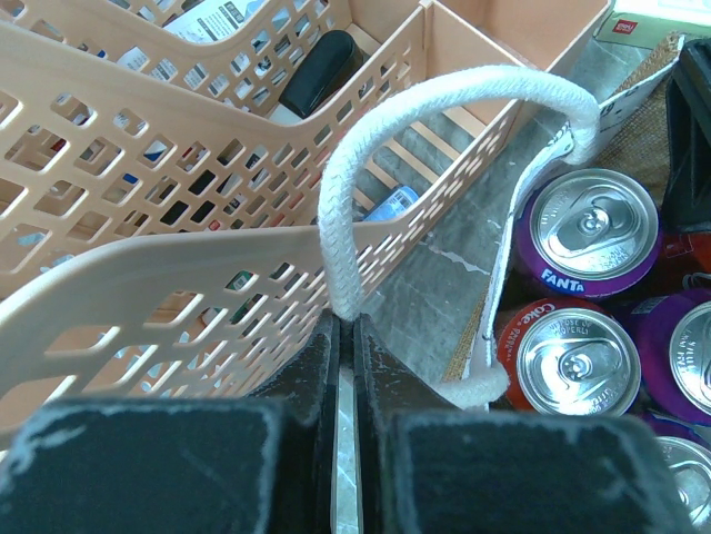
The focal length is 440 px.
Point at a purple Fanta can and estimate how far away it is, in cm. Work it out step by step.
Position in the image: (589, 236)
Edge pixels: (588, 169), (588, 297)
Size in the image = 297 - 169 = 128 px
Physical size ≈ 6.2 cm
Depth = focal length · physical size / size in the image = 440 · 6.2 / 128 = 21.3 cm
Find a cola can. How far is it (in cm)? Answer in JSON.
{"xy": [569, 358], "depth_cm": 19.7}
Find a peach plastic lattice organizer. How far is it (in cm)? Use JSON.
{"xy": [109, 323], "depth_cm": 10.3}
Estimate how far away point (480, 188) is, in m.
0.327
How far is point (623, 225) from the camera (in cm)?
20.2
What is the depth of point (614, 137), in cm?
21.2
